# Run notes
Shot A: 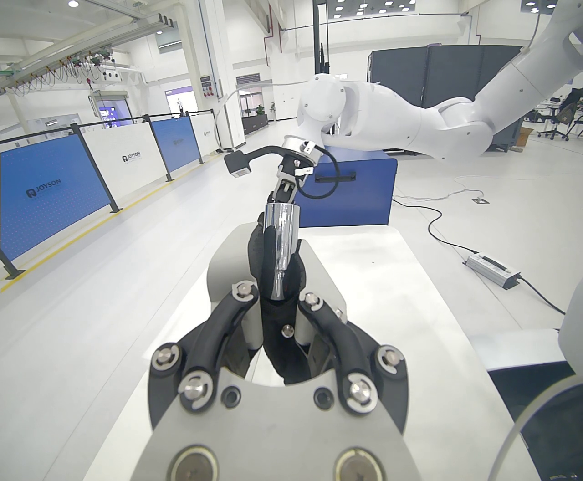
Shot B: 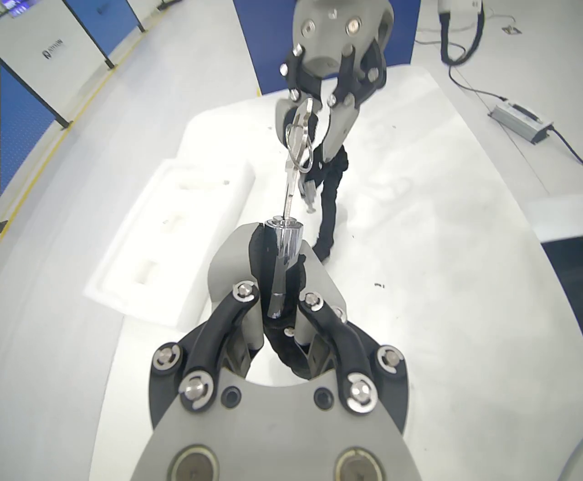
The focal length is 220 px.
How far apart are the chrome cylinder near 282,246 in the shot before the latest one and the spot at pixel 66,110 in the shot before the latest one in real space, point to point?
729.0 cm
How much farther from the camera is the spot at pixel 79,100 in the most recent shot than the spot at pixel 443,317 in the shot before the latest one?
225.0 cm
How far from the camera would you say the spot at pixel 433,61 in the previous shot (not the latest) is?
278.4 cm
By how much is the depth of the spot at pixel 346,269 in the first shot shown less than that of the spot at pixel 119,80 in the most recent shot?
216.4 cm
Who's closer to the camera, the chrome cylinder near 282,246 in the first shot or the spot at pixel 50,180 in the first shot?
The chrome cylinder near 282,246 in the first shot
